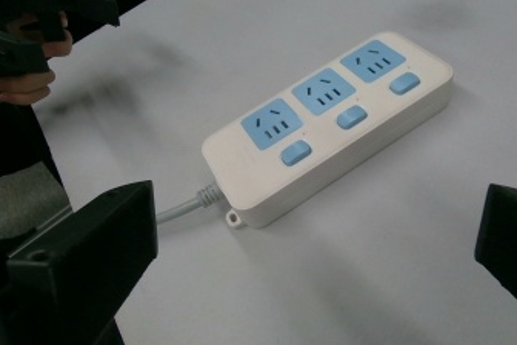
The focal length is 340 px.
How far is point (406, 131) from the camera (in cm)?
22.5
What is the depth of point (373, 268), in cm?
18.3
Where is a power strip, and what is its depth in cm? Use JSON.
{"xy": [286, 148], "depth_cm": 20.8}
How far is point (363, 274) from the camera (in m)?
0.18
